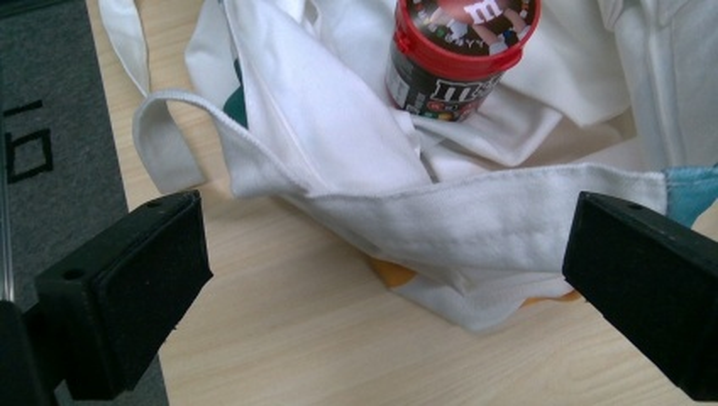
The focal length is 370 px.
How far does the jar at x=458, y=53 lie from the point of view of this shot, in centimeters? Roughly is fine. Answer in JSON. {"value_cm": 16}
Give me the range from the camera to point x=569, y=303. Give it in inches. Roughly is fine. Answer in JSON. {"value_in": 8}
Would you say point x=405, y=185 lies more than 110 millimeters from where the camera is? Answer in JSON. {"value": true}
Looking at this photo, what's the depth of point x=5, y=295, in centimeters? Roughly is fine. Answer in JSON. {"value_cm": 83}
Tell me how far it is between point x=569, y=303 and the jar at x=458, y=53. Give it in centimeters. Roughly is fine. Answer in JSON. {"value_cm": 15}
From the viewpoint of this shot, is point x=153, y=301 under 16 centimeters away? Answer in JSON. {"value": true}
